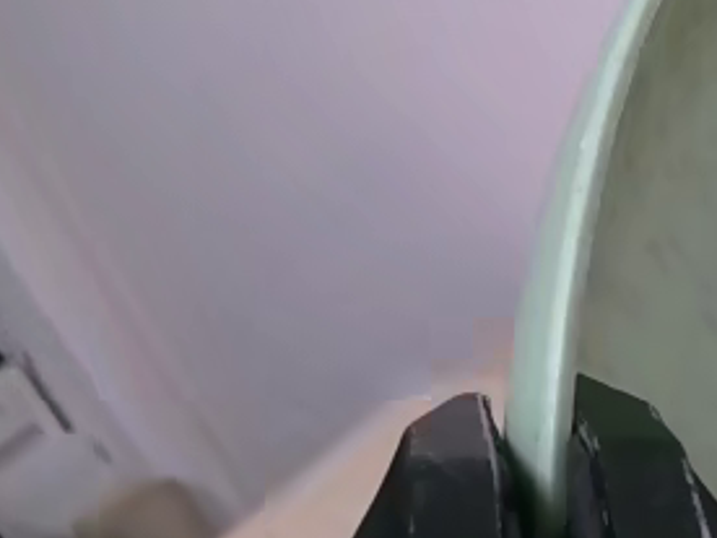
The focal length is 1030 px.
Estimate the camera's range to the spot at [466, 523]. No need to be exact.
Depth: 7 cm.

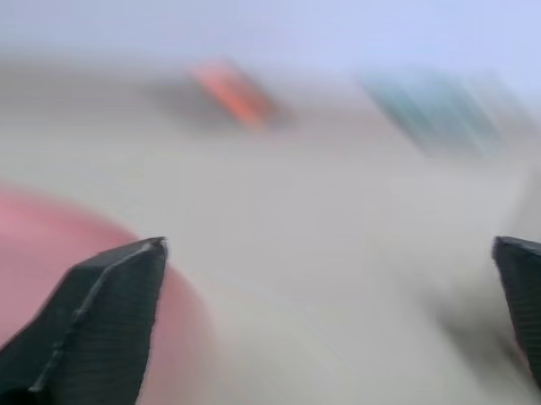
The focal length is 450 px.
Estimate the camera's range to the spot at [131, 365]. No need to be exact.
Depth: 8 cm.

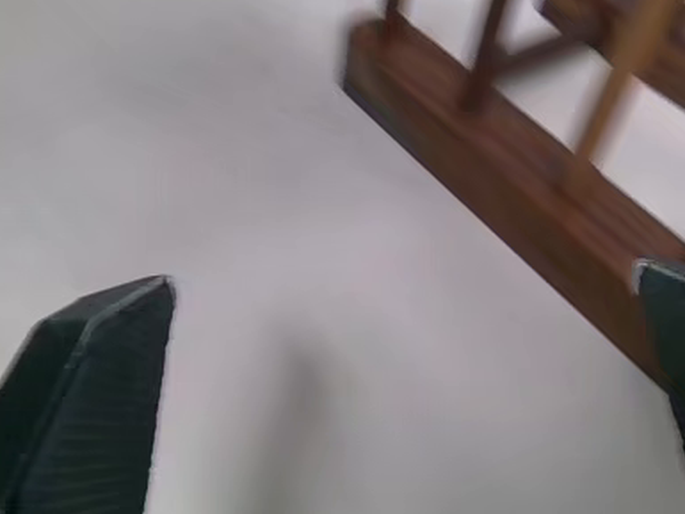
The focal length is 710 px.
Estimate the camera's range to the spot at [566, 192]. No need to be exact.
Depth: 19 cm.

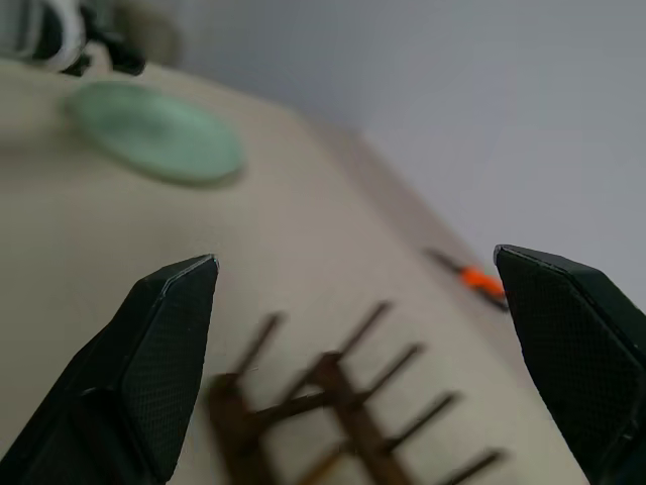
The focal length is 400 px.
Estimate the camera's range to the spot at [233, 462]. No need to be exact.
Depth: 24 cm.

